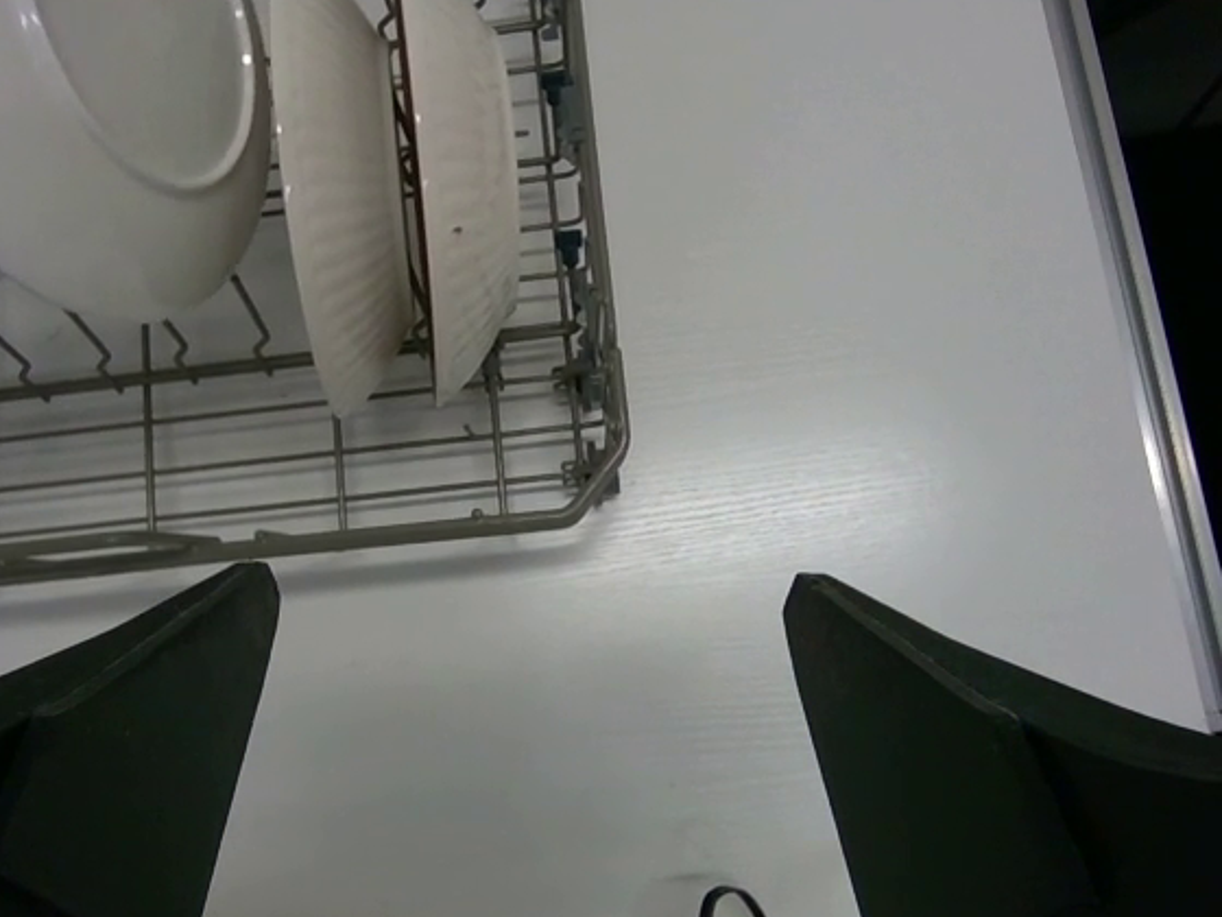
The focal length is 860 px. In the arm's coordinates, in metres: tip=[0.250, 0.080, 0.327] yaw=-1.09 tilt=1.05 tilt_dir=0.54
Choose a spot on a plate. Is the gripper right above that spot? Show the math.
Plate: pixel (332, 73)
Going straight down, the gripper lands at: (590, 620)
Offset right in the picture: about -0.081 m
Offset up in the picture: about 0.190 m
Picture right, in the arm's axes = (cos(yaw), sin(yaw)) = (cos(-1.09), sin(-1.09)) = (0.462, -0.887)
Picture up, in the arm's axes = (-sin(yaw), cos(yaw)) = (0.887, 0.462)
Move = offset right * picture right + offset up * picture up = -0.081 * (0.462, -0.887) + 0.190 * (0.887, 0.462) = (0.131, 0.160) m
New position = tip + move = (0.250, 0.080) + (0.131, 0.160) = (0.381, 0.240) m
Distance to move = sqrt(0.131^2 + 0.160^2) = 0.207 m
Lined up (within 0.02 m)? 0.207 >= 0.02, so no
